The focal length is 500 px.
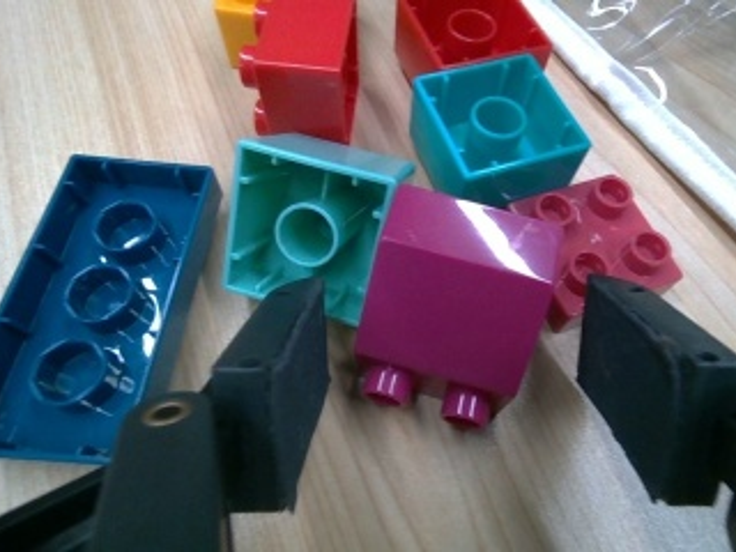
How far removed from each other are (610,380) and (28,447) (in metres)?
0.103

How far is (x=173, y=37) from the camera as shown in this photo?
157 mm

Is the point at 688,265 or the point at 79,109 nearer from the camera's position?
the point at 688,265

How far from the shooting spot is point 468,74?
0.387 ft

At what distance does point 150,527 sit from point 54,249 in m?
0.086

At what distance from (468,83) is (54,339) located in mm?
106

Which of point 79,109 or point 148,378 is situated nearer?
point 148,378

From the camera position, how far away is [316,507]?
0.097 metres

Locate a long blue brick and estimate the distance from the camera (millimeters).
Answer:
(74, 311), 102 millimeters

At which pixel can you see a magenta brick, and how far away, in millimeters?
(456, 290), 87 millimeters

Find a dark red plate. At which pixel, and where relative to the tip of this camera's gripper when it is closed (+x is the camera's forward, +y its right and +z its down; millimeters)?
(599, 238), offset (1, 35, -15)

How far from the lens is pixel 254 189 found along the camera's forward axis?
0.343 feet

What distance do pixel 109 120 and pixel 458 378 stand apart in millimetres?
117

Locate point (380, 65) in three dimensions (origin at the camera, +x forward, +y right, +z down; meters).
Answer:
(0.152, 0.004, -0.064)

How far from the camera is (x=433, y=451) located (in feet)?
0.332

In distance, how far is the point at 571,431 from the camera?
10.2 centimetres

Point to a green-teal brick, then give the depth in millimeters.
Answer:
[307, 224], 109 millimeters

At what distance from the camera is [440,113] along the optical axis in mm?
121

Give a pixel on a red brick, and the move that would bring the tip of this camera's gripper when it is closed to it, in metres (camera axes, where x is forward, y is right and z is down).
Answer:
[309, 56], offset (-0.001, -0.032, -0.054)

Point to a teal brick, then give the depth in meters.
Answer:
[500, 127], 0.120 meters

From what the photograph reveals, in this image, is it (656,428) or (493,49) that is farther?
(493,49)

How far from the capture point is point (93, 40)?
156 mm

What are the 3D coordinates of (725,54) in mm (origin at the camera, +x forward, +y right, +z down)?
(155, 119, -74)
